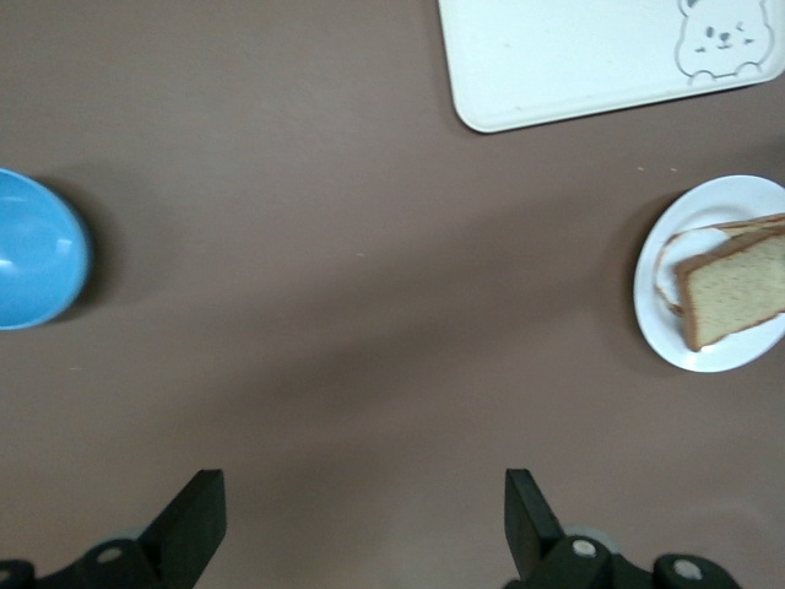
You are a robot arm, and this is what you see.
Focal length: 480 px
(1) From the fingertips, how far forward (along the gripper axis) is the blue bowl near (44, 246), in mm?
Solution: 272 mm
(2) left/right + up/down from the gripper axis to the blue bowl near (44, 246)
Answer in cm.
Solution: 31.0 cm left, then 8.8 cm up
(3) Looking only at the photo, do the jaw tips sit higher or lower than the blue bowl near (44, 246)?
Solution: lower
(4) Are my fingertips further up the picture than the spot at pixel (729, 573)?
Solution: yes
